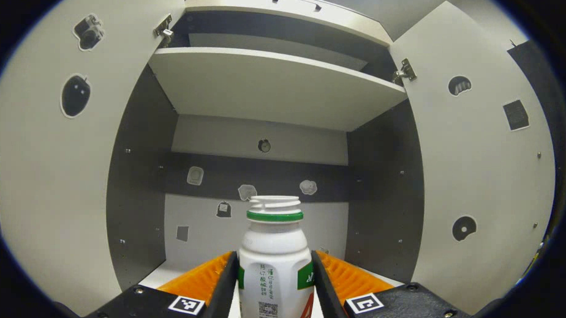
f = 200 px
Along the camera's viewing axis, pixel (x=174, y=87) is 324mm out.
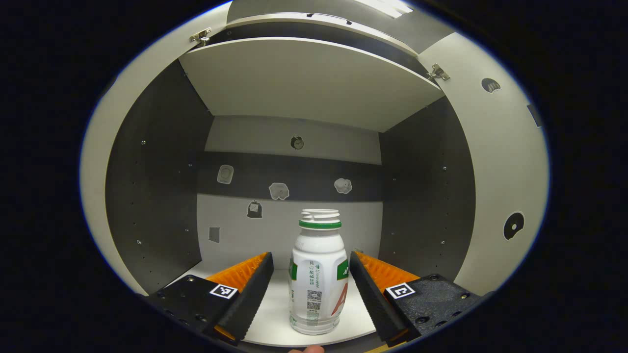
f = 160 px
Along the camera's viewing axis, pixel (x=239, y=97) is 268mm out.
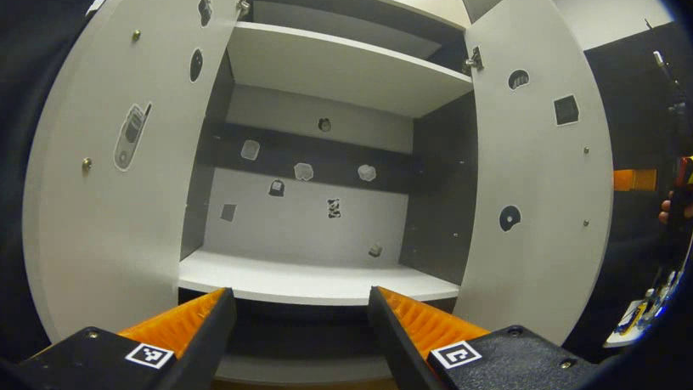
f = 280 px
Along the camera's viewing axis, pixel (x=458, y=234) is 489mm out.
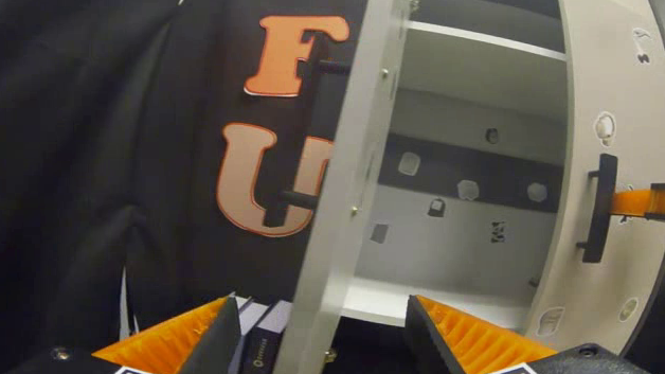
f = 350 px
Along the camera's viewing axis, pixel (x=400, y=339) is 638mm out.
